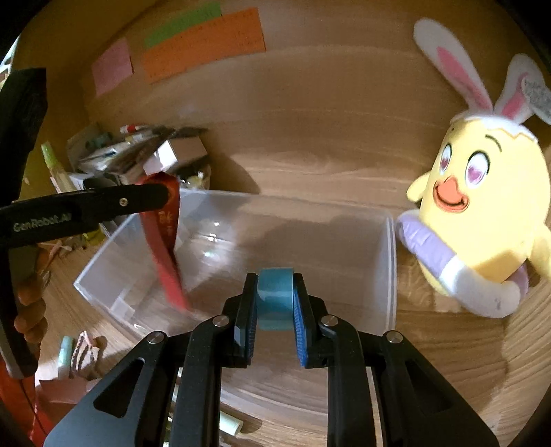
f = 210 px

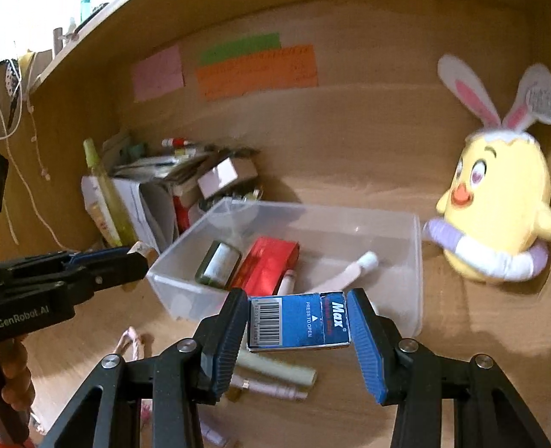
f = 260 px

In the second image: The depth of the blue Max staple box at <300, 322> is 11.2 centimeters.
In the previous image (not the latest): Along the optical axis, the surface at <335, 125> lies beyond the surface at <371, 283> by 4.0 centimeters.
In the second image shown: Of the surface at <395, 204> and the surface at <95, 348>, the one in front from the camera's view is the surface at <95, 348>.
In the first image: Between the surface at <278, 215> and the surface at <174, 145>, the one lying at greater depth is the surface at <174, 145>.
